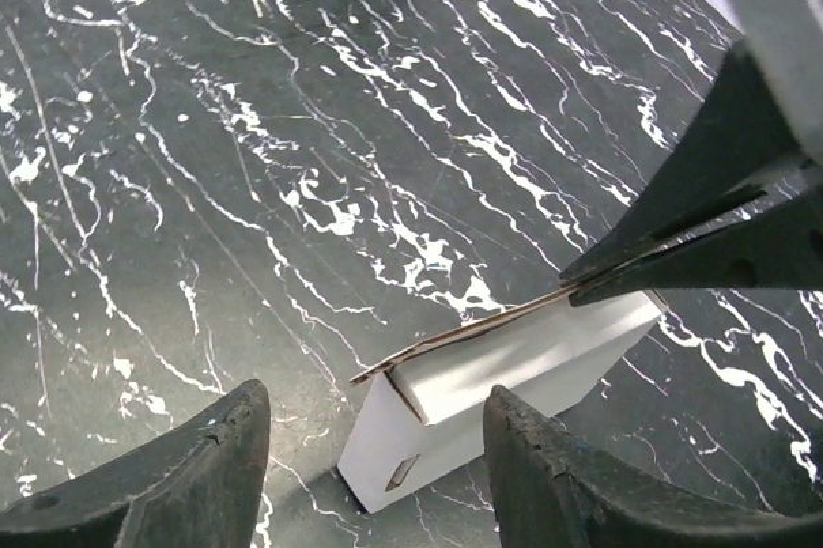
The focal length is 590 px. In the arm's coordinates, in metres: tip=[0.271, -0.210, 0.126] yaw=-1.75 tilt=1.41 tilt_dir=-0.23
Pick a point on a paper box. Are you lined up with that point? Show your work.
Paper box: pixel (544, 348)
Where the gripper would land, going straight down: (289, 501)
Gap right in the picture ≈ 0.074 m
Gap up in the picture ≈ 0.042 m
Picture right, in the arm's axes = (cos(yaw), sin(yaw)) = (cos(-1.75), sin(-1.75)) = (-0.178, -0.984)
Picture up, in the arm's axes = (-sin(yaw), cos(yaw)) = (0.984, -0.178)
Move = gap right · picture right + gap up · picture up = 0.074 · (-0.178, -0.984) + 0.042 · (0.984, -0.178) = (0.028, -0.080) m
New position = tip + move = (0.271, -0.210) + (0.028, -0.080) = (0.299, -0.290) m
Distance to move = √(0.028² + (-0.080)²) = 0.085 m
Lined up (within 0.02 m)? 0.085 ≥ 0.02, so no
